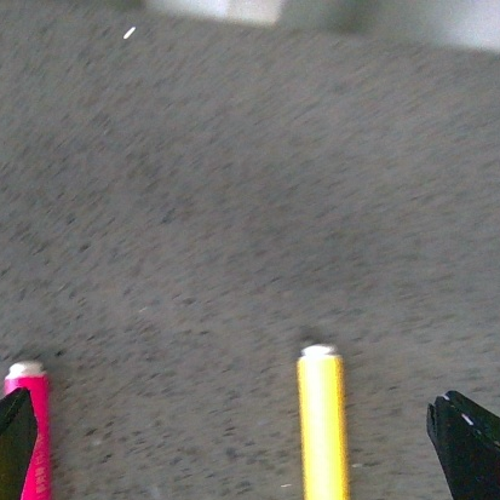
Input: whats the distance to the yellow marker located at (320, 366) from the gripper fingers
Round it. Tell me briefly.
Output: approx 4 inches
